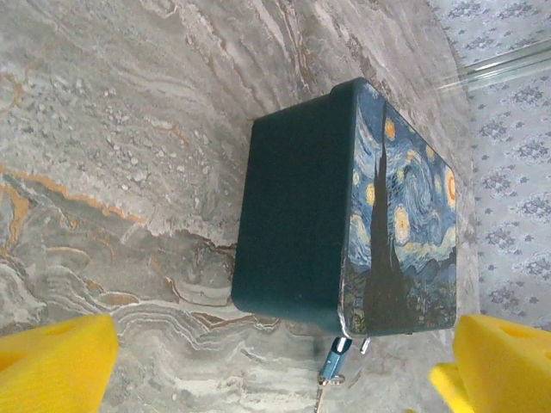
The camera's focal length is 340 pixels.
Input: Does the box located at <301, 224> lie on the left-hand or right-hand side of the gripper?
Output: right
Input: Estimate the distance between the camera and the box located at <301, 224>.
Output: 0.164 m
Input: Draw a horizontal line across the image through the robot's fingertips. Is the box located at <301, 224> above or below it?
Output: above
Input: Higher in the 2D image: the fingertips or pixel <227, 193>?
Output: pixel <227, 193>
